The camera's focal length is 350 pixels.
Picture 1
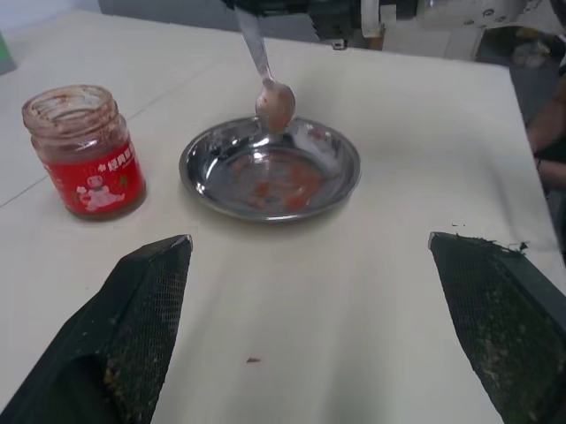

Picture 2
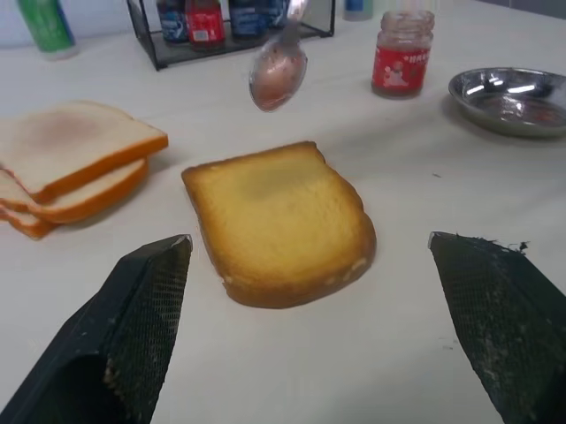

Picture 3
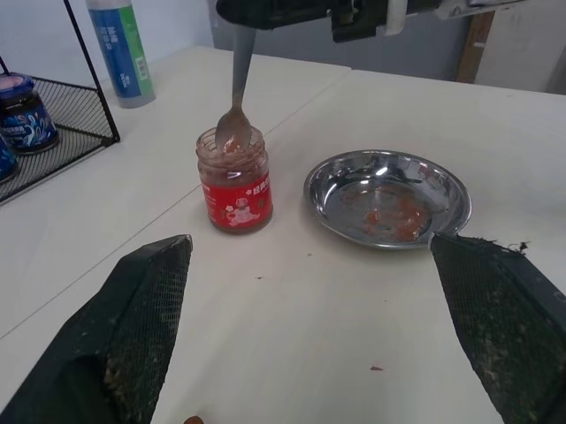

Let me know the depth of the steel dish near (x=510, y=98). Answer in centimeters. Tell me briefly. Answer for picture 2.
Looks like 37.1cm.
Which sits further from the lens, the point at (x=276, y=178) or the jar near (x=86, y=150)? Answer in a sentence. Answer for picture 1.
That would be the point at (x=276, y=178).
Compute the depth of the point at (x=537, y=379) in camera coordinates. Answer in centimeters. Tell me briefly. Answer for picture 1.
About 6.1cm.
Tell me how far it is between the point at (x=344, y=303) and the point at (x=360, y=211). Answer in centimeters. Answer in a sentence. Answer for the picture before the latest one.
I get 6.4cm.
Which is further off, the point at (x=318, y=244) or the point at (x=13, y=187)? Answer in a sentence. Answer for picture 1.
The point at (x=13, y=187), it's more distant.
